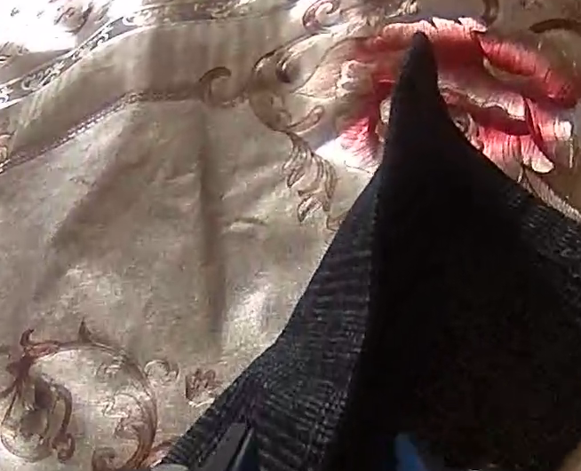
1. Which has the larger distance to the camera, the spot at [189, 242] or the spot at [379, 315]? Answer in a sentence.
Seen from the camera, of the spot at [189, 242] and the spot at [379, 315] the further one is the spot at [189, 242].
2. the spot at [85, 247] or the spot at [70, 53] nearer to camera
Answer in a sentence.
The nearer to the camera, of the spot at [85, 247] and the spot at [70, 53], is the spot at [85, 247].
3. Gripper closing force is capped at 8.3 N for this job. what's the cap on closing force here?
The closing force is capped at 8.3 N.
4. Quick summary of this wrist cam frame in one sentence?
A piece of dark, textured fabric is held up in a peak over a shiny beige cloth with a red and pink flower and scrolling patterns.
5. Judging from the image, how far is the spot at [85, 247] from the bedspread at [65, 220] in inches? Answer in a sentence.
Measured point to point, the spot at [85, 247] and the bedspread at [65, 220] are 0.7 inches apart.
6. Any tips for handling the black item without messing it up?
It's soft cloth, so pinch it by an edge and lift slowly so it doesn't bunch up or drag the cover beneath.
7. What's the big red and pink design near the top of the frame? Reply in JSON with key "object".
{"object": "flower pattern on the beige fabric"}
